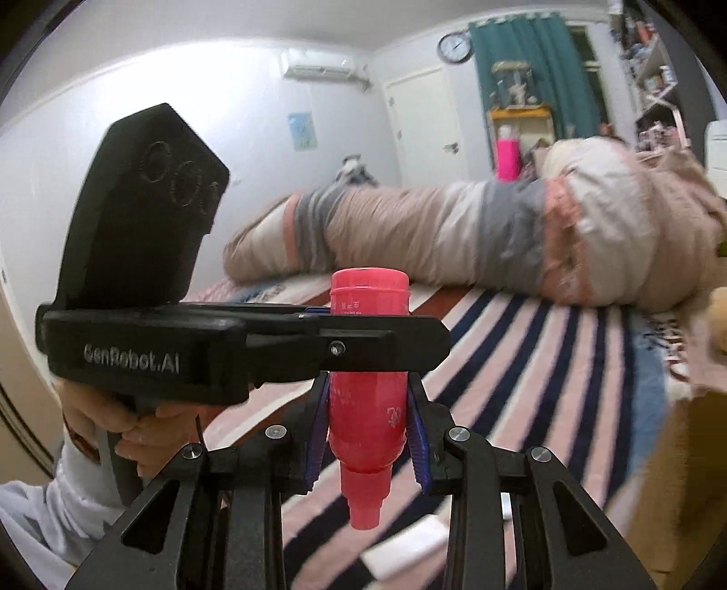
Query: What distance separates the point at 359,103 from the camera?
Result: approx. 103.6 in
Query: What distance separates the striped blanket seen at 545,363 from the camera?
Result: approx. 14.7 in
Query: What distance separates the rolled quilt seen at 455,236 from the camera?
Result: approx. 22.5 in
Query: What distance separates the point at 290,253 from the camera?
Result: approx. 33.4 in
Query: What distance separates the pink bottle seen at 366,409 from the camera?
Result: approx. 3.7 in
